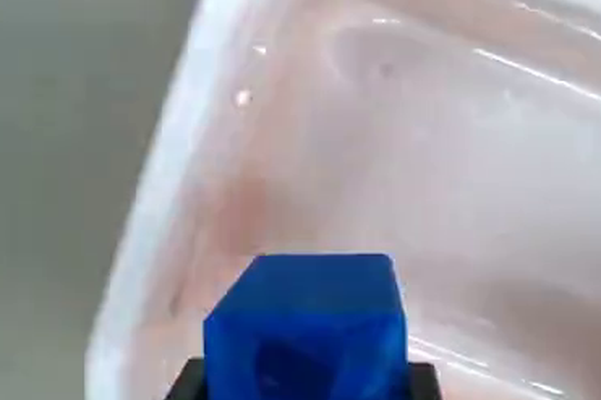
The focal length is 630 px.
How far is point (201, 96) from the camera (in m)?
0.197
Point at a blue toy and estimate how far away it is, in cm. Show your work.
Position in the image: (308, 389)
Endpoints: (208, 398), (409, 389)
Size in pixels = √((409 - 208)² + (398 - 389)²) = 201 px
Physical size ≈ 4.2 cm
Distance from the camera = focal length · physical size / size in pixels = 630 · 4.2 / 201 = 13.2 cm
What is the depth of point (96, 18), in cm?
33.0
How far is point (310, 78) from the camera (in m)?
0.315
